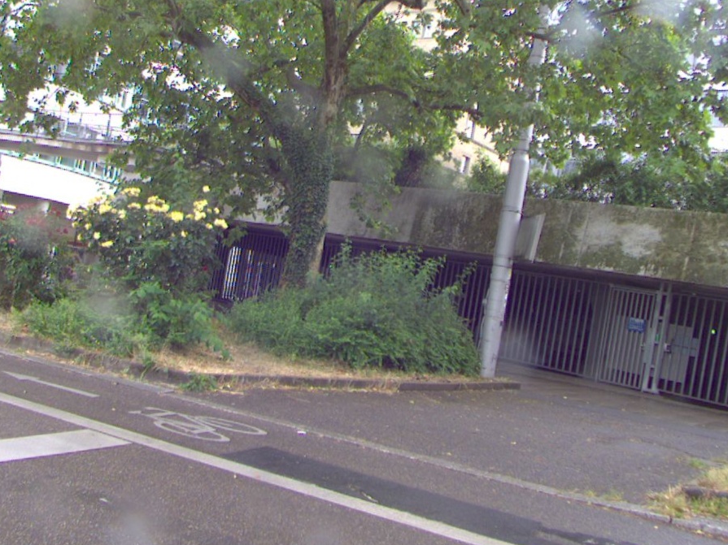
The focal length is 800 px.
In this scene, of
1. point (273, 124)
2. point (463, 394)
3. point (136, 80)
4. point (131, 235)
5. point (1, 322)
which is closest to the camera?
point (131, 235)

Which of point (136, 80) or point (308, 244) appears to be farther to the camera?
point (136, 80)

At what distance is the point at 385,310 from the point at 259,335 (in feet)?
7.68

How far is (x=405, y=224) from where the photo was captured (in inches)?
878

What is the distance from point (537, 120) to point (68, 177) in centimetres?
3690

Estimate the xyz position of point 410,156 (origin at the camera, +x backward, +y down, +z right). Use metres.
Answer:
(-23.66, -3.27, 1.31)

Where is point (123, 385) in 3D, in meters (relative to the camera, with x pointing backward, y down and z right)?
(-8.97, 1.24, -2.75)

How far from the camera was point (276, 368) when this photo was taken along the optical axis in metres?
11.6

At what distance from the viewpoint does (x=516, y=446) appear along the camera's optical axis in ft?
29.2

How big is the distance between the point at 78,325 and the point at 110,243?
121cm

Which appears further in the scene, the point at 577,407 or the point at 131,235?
the point at 577,407

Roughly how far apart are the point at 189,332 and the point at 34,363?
206cm

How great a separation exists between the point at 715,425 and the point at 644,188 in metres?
6.49

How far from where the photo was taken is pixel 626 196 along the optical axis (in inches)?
762

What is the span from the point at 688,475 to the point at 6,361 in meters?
7.97

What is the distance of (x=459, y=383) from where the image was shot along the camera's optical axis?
13.7 metres

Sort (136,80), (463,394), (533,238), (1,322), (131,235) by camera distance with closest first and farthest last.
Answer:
(131,235), (1,322), (463,394), (533,238), (136,80)

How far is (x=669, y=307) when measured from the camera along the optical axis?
2329 cm

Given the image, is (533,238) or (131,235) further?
(533,238)

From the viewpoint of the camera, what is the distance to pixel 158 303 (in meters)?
10.8

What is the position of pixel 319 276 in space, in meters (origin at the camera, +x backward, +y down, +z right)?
(-16.10, 0.09, -0.91)

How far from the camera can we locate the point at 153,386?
924 cm

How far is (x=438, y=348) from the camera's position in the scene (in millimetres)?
13983
